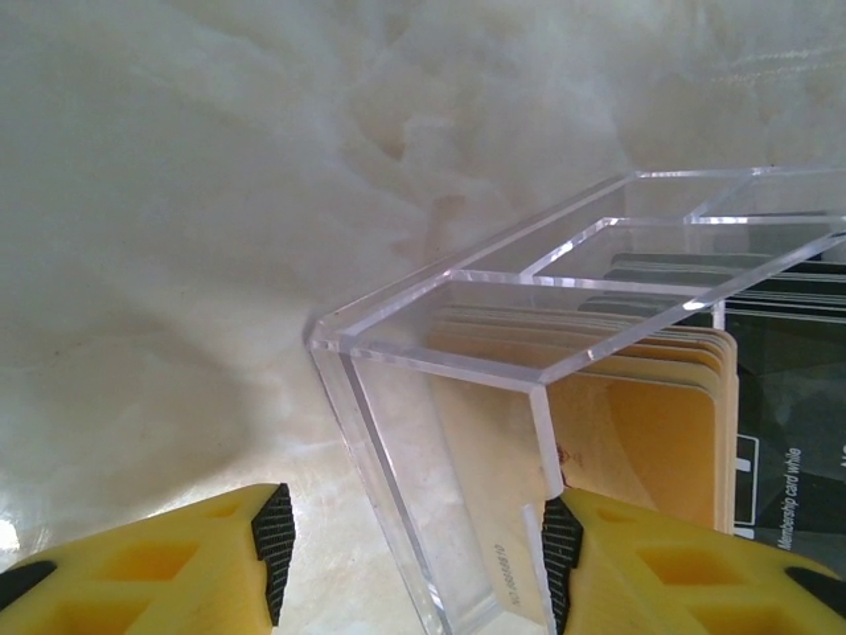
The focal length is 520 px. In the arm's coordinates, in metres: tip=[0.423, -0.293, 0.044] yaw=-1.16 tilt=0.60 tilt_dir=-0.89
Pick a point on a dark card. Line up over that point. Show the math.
Dark card: at (793, 397)
Where the gripper would land: (353, 448)
Offset right in the picture ≈ 0.058 m
Offset up in the picture ≈ 0.021 m
Picture right, in the arm's axes = (cos(yaw), sin(yaw)) = (cos(-1.16), sin(-1.16)) = (0.399, -0.917)
Picture up, in the arm's axes = (-sin(yaw), cos(yaw)) = (0.917, 0.399)
Move = offset right × picture right + offset up × picture up = 0.058 × (0.399, -0.917) + 0.021 × (0.917, 0.399) = (0.042, -0.045) m
Goal = tip + move = (0.423, -0.293) + (0.042, -0.045) = (0.465, -0.338) m
Distance to move = √(0.042² + (-0.045)²) = 0.062 m
Already lined up (within 0.02 m)? 0.062 ≥ 0.02, so no
